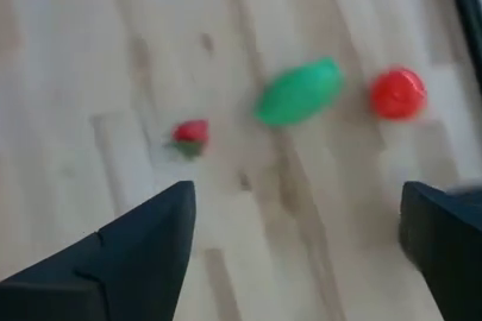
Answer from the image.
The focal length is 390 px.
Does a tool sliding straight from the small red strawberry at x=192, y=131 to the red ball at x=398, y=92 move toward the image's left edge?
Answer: No
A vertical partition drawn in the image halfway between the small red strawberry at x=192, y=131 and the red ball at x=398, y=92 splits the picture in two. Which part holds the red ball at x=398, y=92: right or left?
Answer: Right
